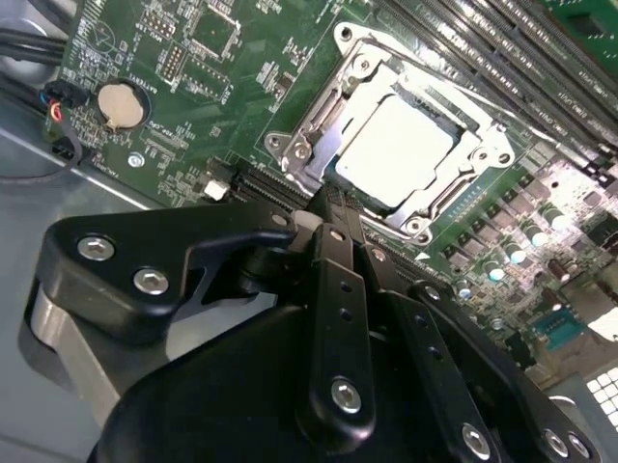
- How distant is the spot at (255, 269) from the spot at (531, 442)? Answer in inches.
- Around 2.9 inches
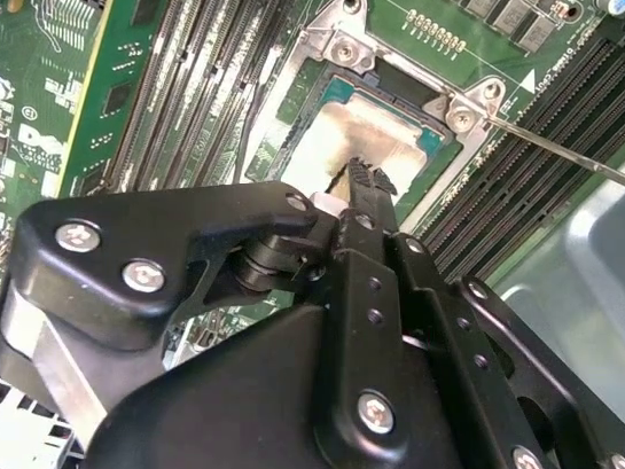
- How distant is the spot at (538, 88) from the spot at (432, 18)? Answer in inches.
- Around 1.8 inches
